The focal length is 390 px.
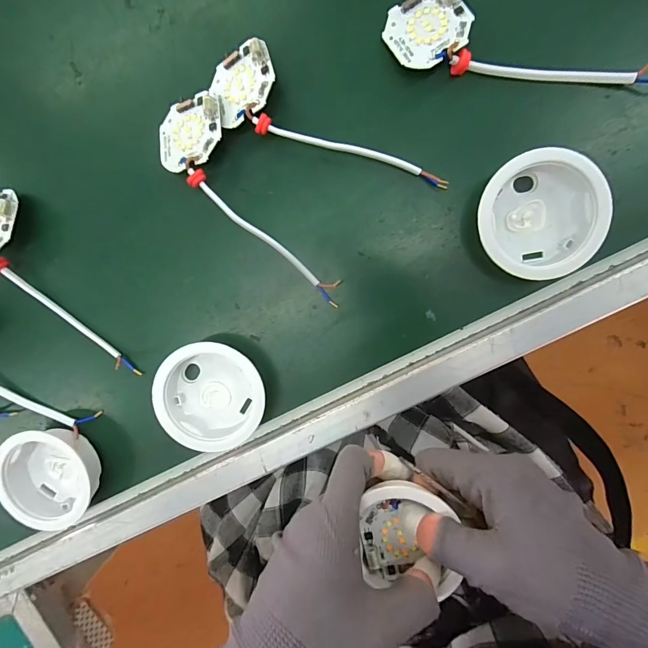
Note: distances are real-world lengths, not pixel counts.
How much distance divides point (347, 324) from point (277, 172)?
0.366 feet

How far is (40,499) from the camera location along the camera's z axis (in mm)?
290

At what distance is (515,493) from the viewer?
20.3 centimetres

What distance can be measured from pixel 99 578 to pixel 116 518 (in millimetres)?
1127

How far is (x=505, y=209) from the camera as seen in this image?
242 millimetres

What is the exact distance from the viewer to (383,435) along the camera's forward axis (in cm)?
39.4

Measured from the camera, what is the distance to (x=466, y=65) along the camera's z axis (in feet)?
0.76

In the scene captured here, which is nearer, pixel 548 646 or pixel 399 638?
pixel 399 638

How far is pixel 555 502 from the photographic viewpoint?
0.668ft

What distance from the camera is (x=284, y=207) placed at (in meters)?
0.26

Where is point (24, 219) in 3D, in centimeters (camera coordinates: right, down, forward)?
(-21.7, -7.6, 28.0)

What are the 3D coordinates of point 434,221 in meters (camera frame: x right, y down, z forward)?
(0.072, -0.066, 0.251)

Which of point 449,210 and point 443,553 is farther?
point 449,210

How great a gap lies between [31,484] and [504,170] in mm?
392

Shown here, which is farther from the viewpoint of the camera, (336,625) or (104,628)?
(104,628)

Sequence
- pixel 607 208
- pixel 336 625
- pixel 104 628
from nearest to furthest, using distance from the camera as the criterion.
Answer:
pixel 336 625 < pixel 607 208 < pixel 104 628

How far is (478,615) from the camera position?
0.26 metres

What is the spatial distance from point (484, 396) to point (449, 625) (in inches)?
7.22

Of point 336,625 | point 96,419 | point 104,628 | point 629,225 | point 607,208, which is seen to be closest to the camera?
point 336,625

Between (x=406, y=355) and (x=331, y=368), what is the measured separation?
53 mm

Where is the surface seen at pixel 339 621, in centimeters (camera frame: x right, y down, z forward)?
(0.8, 14.2, 18.4)

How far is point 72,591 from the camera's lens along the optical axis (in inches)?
15.08
